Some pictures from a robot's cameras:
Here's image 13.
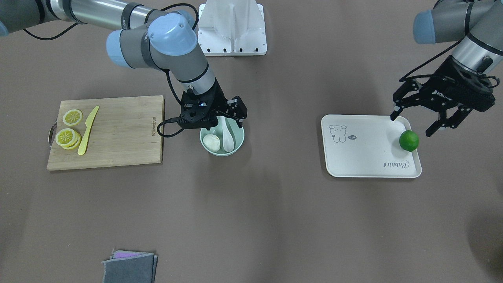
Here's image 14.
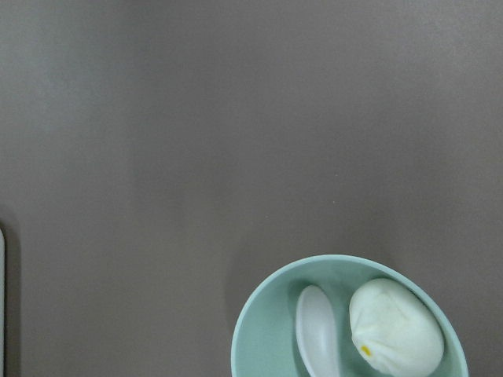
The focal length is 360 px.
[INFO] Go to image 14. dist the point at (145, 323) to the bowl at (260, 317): 122 millimetres
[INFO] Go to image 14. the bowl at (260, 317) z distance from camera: 251 millimetres
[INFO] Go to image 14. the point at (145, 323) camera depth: 316 millimetres
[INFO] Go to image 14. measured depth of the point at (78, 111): 359 millimetres
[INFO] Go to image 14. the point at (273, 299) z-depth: 254 millimetres
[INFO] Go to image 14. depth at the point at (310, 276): 246 millimetres
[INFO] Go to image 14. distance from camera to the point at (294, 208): 285 millimetres
